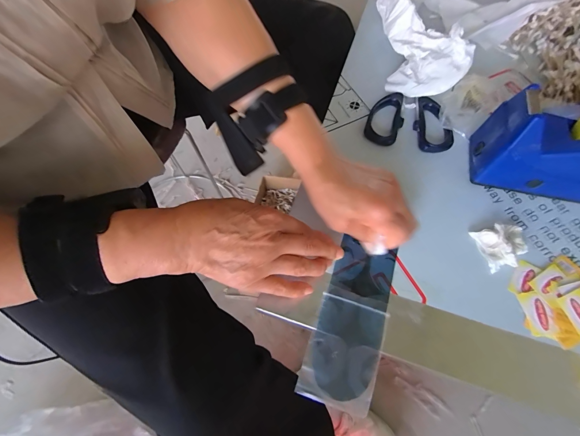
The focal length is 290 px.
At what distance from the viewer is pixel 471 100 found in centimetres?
35.7

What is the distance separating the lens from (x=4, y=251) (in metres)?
0.192

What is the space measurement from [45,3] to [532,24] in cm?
59.7

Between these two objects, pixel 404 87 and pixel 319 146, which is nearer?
pixel 319 146

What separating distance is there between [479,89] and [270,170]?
0.623m

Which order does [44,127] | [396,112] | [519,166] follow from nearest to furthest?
[44,127] → [519,166] → [396,112]

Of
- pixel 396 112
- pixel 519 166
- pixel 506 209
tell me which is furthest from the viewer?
pixel 396 112

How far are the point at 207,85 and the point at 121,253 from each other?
179 mm

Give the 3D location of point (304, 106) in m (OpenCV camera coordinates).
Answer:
(0.014, -0.110, 0.283)

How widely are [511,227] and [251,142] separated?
29.3 centimetres

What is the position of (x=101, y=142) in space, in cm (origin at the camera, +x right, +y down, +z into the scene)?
(-17.7, -7.0, 27.0)

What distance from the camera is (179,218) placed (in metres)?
0.236

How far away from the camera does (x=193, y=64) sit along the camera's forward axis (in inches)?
10.78

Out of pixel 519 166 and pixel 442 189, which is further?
pixel 442 189

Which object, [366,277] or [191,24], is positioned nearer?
[191,24]

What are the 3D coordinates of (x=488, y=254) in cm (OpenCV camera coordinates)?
(21.0, 3.8, 30.4)

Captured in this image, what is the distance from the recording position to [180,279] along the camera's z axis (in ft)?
1.053

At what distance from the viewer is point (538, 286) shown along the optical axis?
0.288 meters

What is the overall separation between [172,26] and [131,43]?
57mm

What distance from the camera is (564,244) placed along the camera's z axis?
0.312 metres

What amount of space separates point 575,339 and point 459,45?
13.71 inches

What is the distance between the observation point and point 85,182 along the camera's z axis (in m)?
0.273

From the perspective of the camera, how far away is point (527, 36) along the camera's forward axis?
43.8 cm
